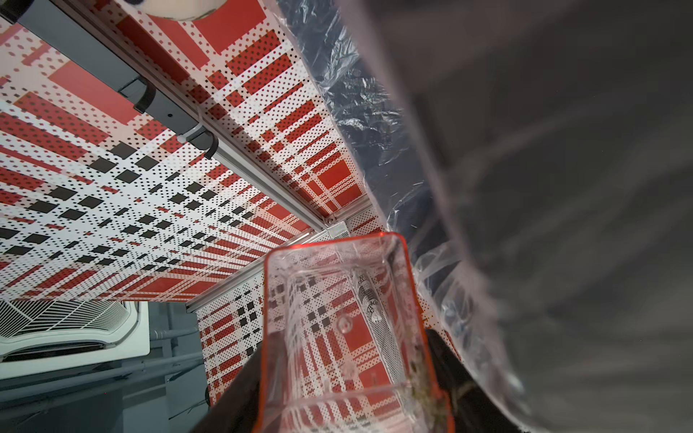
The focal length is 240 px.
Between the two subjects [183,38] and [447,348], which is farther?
[183,38]

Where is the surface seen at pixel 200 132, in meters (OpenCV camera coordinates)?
(-0.189, -0.095, 0.309)

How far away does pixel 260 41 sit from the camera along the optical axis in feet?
1.006

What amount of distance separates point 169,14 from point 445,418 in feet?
0.857

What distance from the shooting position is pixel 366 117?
220 millimetres

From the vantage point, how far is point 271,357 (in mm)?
81

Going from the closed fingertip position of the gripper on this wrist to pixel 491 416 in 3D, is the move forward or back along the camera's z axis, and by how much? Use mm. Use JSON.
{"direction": "back", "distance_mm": 37}

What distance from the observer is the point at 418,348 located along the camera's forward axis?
2.79 inches

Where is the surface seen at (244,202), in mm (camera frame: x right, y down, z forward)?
(-220, -20, 512)

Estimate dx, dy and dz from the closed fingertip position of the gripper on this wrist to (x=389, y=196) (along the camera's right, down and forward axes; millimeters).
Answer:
(37, -65, 128)

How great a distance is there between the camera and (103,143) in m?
0.305

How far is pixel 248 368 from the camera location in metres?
0.074

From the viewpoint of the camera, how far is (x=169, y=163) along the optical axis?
1.198 ft

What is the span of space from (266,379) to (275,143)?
16.09 inches

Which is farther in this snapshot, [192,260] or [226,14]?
[192,260]

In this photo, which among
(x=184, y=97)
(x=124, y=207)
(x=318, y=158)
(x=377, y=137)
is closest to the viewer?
(x=377, y=137)

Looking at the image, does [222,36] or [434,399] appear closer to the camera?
[434,399]

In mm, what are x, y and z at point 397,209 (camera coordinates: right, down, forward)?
(44, -3, 218)

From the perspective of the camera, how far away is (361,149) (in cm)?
22.9

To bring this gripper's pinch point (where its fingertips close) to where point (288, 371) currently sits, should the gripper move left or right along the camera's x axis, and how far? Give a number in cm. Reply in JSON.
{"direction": "left", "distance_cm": 1.9}

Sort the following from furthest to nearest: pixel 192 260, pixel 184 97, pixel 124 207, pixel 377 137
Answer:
pixel 192 260 → pixel 124 207 → pixel 184 97 → pixel 377 137

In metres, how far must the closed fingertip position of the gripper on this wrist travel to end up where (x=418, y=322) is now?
0.036

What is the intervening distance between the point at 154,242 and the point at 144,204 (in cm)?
11.3

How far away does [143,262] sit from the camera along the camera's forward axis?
515mm

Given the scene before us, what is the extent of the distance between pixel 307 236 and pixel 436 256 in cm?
59.1

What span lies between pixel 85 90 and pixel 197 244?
0.348 m

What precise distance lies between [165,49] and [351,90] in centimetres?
22.4
